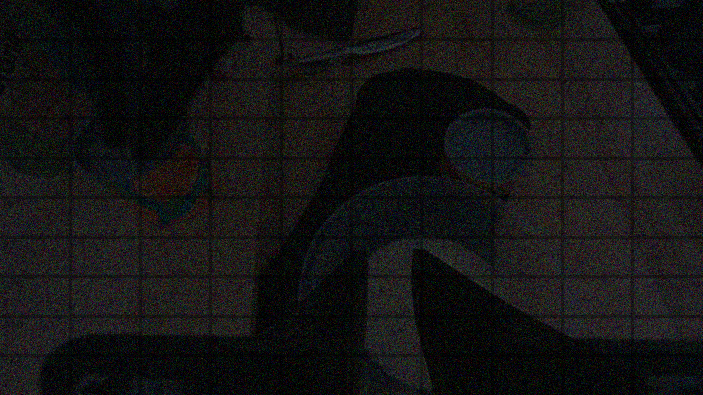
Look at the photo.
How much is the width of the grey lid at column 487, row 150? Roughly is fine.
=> 7 centimetres.
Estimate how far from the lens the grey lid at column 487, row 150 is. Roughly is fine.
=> 27 centimetres.
